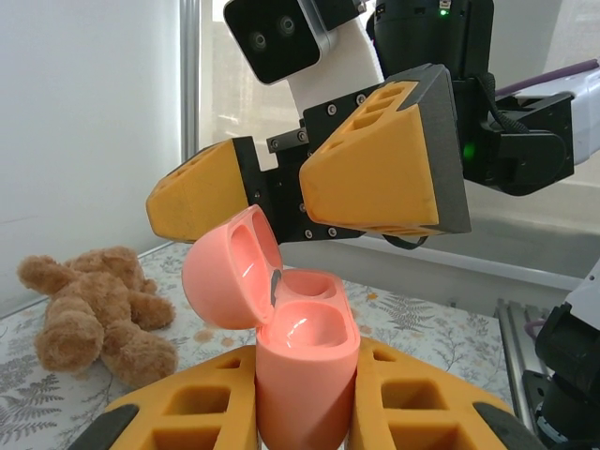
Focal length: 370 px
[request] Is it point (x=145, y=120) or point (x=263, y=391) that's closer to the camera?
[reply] Point (x=263, y=391)
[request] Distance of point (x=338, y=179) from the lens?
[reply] Around 0.101 m
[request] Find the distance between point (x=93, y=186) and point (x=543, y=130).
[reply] Around 0.736 m
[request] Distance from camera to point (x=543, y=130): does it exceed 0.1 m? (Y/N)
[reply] Y
